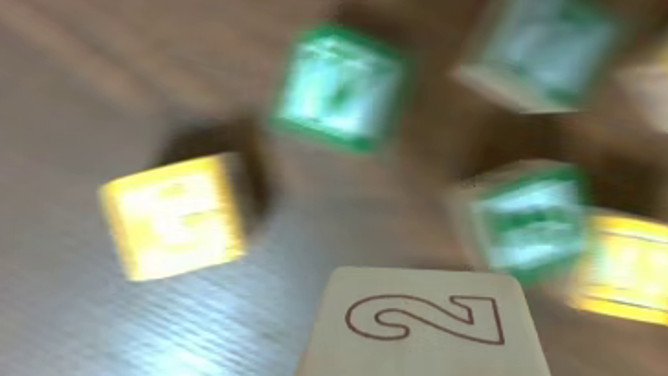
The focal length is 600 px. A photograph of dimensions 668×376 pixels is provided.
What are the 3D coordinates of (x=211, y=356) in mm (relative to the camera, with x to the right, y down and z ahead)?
(-41, 58, 209)

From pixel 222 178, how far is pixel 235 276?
0.045 metres

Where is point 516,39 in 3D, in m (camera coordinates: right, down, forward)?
(0.052, -0.042, 0.165)

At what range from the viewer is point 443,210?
0.660 ft

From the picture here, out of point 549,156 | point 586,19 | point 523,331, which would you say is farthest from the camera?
point 549,156

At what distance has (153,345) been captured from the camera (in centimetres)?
21.0

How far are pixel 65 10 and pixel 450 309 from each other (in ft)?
0.562

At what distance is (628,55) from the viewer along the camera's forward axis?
0.634 ft

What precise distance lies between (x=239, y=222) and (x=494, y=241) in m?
0.082

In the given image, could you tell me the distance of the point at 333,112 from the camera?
17.0cm

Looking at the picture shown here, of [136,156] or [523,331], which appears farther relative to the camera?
[136,156]

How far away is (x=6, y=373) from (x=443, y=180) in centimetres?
16.2

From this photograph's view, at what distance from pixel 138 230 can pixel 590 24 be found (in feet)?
0.461

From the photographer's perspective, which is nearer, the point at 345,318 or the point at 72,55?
the point at 345,318

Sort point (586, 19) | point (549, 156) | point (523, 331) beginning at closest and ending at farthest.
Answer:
point (523, 331) → point (586, 19) → point (549, 156)

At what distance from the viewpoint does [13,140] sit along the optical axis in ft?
0.671

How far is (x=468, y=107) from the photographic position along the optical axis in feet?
0.648

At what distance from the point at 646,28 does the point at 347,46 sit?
0.346ft

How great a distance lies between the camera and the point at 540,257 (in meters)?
0.171

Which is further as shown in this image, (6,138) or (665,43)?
(6,138)

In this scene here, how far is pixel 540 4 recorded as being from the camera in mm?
164

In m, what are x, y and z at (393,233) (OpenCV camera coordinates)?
(0.021, 0.016, 0.203)

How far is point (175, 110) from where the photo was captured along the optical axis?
0.202m
